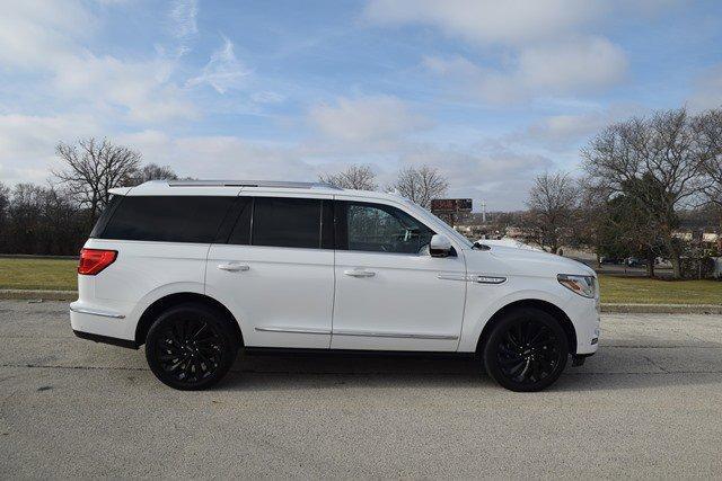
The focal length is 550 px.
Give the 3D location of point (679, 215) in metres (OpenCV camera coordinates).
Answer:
(27.98, -2.18, 48.09)

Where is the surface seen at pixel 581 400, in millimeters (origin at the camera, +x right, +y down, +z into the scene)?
(1971, 1432, 4895)

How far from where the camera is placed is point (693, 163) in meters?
46.0

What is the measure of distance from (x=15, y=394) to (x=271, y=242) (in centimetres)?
249

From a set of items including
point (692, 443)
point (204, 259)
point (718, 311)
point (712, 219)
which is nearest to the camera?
point (692, 443)

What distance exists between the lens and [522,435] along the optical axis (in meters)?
4.07

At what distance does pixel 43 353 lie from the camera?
595cm

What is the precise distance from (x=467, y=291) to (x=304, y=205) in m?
1.68

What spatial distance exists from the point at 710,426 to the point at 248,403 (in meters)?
3.70

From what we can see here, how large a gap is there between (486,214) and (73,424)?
6627 centimetres

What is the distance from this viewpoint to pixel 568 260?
5289 mm

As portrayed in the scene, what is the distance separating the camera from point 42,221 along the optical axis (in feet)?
212

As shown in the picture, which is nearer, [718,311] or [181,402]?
[181,402]

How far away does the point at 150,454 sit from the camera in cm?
360

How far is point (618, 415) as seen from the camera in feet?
14.9

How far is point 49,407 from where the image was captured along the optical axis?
4.37 metres

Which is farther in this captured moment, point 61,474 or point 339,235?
point 339,235

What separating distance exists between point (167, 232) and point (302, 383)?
6.16 ft

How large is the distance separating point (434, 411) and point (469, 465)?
3.16 feet

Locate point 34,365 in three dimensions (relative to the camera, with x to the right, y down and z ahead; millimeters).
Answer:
(-3273, 1255, 5488)

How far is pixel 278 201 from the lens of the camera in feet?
16.6

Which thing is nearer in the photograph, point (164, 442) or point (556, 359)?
point (164, 442)

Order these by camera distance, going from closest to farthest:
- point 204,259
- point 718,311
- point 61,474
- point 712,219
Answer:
point 61,474
point 204,259
point 718,311
point 712,219
